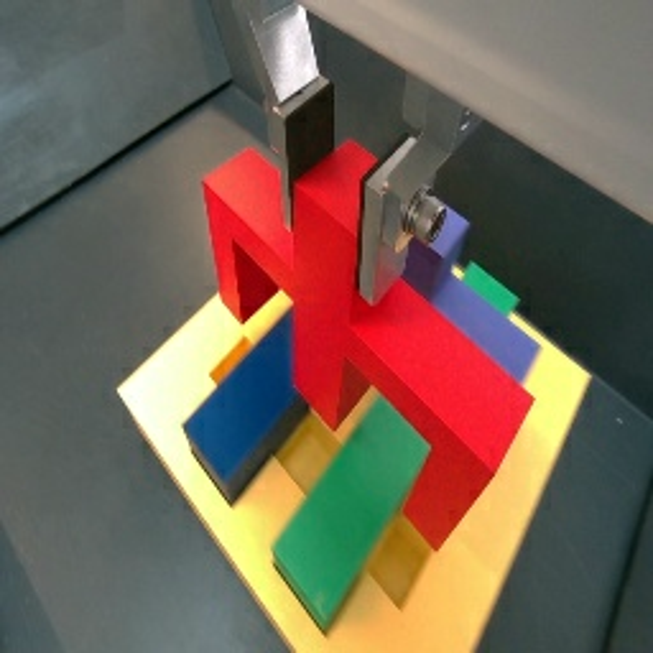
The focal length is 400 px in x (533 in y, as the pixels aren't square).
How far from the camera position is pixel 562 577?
0.270 metres

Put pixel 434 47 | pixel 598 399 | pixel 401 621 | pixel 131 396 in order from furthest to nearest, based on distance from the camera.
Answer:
pixel 598 399 > pixel 131 396 > pixel 401 621 > pixel 434 47

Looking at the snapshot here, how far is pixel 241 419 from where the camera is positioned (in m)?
0.223

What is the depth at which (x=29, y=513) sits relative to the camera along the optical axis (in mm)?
273

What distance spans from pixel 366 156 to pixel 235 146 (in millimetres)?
349

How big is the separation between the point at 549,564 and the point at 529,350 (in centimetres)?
12.5

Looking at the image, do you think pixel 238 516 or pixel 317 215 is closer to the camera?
pixel 317 215

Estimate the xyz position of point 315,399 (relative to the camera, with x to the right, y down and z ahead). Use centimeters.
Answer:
(-0.2, 2.7, 19.9)

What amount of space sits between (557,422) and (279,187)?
215 millimetres

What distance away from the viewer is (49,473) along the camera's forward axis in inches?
11.22

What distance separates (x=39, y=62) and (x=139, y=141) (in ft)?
0.334

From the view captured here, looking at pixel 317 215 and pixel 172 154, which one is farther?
pixel 172 154

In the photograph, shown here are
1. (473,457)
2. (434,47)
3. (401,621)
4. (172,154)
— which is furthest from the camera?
(172,154)

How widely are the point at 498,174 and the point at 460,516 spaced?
0.856 feet

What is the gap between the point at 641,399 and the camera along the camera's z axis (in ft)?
1.068

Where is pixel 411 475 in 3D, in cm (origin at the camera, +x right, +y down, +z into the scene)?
(5.0, 6.0, 21.4)

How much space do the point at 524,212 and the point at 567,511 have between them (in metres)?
0.180

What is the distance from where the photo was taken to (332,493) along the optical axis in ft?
0.682

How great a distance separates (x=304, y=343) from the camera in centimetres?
17.9

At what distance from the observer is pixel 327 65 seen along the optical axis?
0.403 m

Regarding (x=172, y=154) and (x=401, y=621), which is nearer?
(x=401, y=621)

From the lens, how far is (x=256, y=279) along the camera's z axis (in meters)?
0.220

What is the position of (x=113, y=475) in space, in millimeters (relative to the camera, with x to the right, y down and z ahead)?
(-149, 82, 287)
